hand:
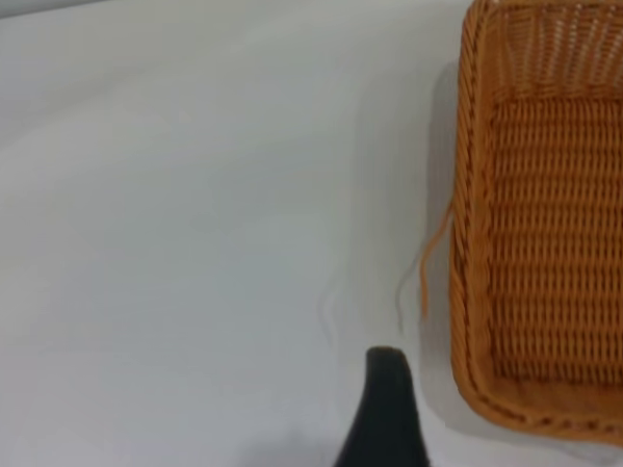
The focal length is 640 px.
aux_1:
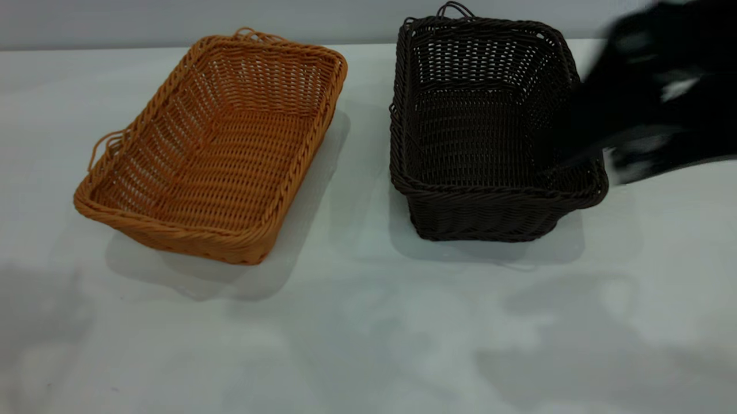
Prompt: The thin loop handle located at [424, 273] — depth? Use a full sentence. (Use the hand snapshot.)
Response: Looking through the camera, the thin loop handle located at [424, 273] is about 492 millimetres away.

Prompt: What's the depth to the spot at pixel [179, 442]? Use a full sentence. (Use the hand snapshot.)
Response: The depth of the spot at pixel [179, 442] is 463 millimetres.

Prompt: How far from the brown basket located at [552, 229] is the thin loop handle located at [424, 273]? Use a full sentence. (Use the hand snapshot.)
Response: As the crow flies, the thin loop handle located at [424, 273] to the brown basket located at [552, 229] is 102 millimetres.

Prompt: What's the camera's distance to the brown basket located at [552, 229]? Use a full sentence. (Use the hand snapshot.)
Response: The estimated depth of the brown basket located at [552, 229] from the camera is 485 millimetres.

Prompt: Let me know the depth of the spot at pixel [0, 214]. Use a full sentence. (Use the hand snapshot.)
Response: Relative to the camera, the spot at pixel [0, 214] sits at a depth of 541 millimetres.

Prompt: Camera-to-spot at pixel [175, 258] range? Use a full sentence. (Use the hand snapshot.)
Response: Seen from the camera, the spot at pixel [175, 258] lies at a depth of 514 millimetres.

